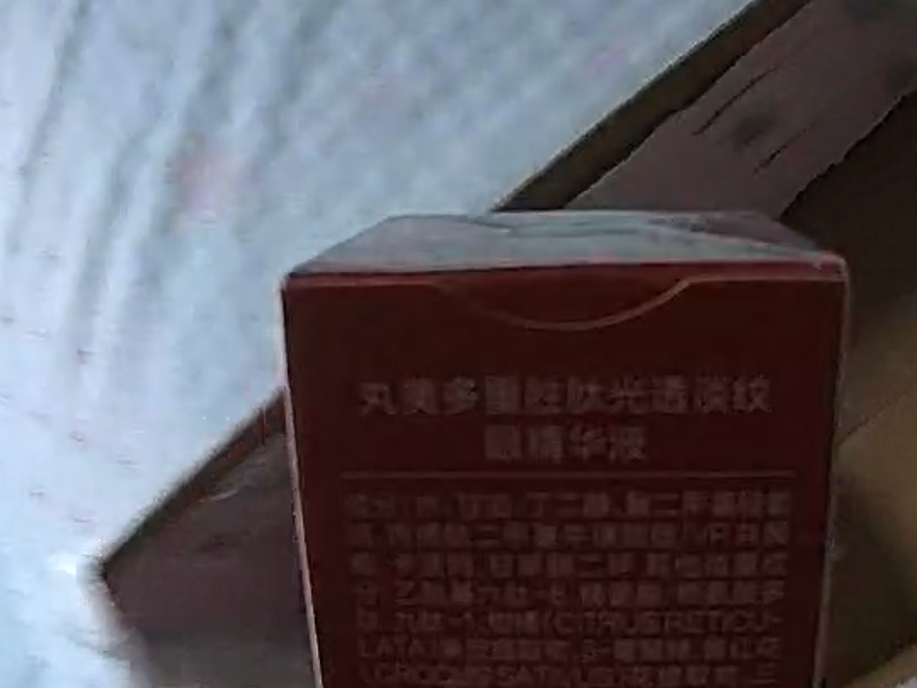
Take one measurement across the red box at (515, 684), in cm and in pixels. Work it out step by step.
True size ≈ 4.0 cm
Edge pixels: (320, 684), (816, 684)
Size in the image = 816 − 320 = 496 px
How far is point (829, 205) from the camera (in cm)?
30.7
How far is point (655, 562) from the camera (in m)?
0.077
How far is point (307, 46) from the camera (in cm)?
40.9
